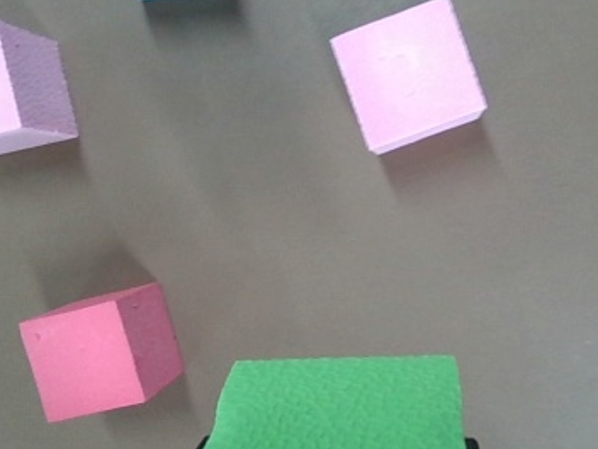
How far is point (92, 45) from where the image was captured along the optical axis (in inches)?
16.85

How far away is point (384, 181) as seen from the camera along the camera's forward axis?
396 mm

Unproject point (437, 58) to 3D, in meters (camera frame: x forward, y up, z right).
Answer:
(0.327, 0.083, 0.070)

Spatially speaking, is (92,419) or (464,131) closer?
(464,131)

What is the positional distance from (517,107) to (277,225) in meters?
0.160

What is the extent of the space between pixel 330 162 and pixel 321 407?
268mm

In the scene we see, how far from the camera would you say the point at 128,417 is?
44.1cm

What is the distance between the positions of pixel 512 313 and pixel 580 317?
0.133 ft

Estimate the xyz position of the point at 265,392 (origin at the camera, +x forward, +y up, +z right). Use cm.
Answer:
(15.4, -3.9, -0.7)

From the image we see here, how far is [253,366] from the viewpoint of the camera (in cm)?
16.6

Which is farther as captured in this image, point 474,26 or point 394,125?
point 474,26

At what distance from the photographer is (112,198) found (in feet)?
1.418

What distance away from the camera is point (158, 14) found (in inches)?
16.45

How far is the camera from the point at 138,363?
0.377 metres

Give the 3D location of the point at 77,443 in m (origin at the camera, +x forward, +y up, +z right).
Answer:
(0.450, -0.145, -0.145)

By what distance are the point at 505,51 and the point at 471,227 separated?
4.11 inches

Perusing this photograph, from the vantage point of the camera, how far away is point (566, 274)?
0.377 meters

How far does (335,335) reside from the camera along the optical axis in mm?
409

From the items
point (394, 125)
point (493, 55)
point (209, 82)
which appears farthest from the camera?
point (209, 82)

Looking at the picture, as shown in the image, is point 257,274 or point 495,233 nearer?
point 495,233

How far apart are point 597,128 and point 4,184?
371 mm

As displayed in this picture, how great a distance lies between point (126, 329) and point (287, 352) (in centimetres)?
9.9

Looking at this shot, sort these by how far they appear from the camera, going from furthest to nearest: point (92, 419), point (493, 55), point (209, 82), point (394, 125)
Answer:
1. point (92, 419)
2. point (209, 82)
3. point (493, 55)
4. point (394, 125)
